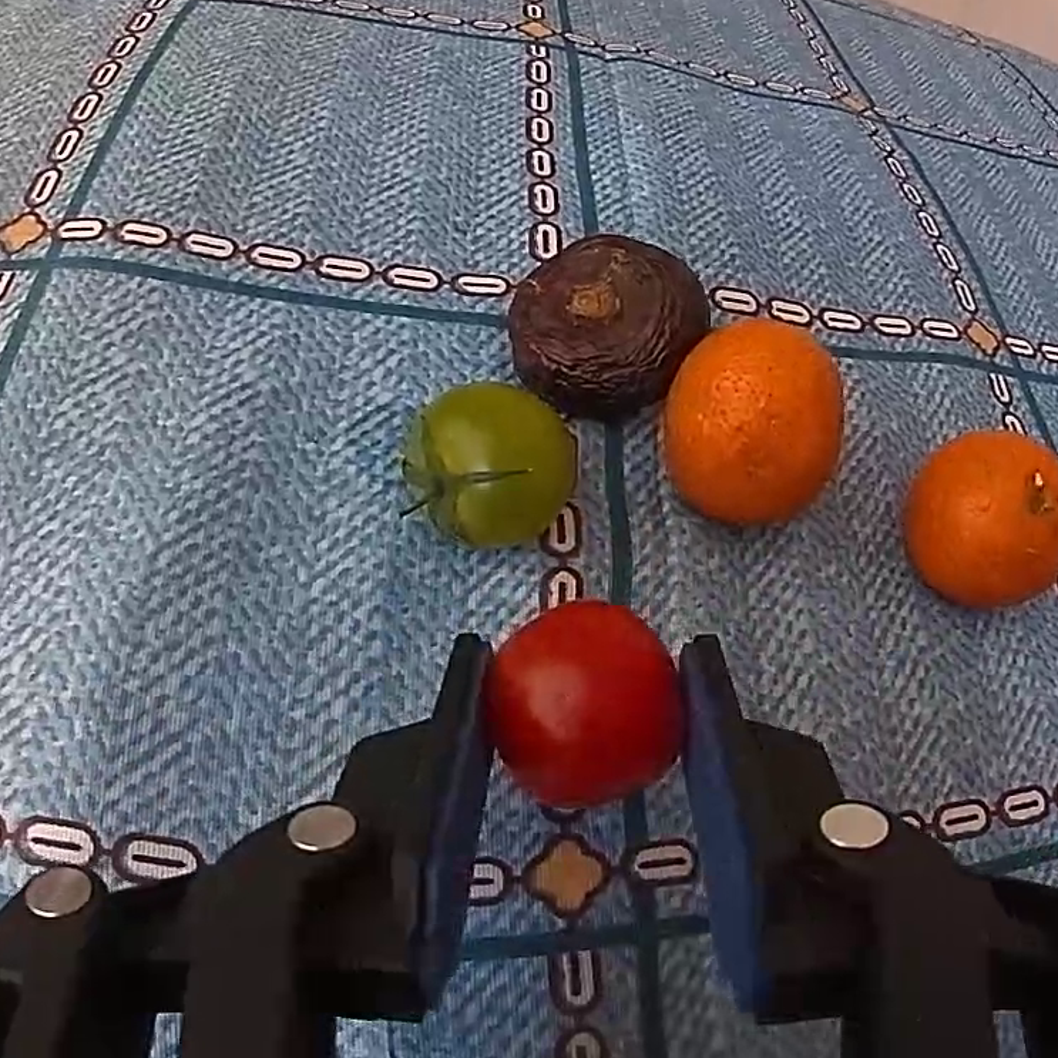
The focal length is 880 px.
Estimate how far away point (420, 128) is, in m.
0.227
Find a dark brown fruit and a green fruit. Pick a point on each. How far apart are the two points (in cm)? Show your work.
Dark brown fruit: pixel (608, 318), depth ≈ 17.5 cm
Green fruit: pixel (490, 459), depth ≈ 14.5 cm
Gap across the image ≈ 3.5 cm
Depth gap = 17.5 − 14.5 = 3.0 cm
Distance = √(gap across the image² + depth gap²) = √(3.5² + 3.0²) = 4.6 cm
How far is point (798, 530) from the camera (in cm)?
18.0
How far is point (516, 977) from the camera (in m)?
0.115
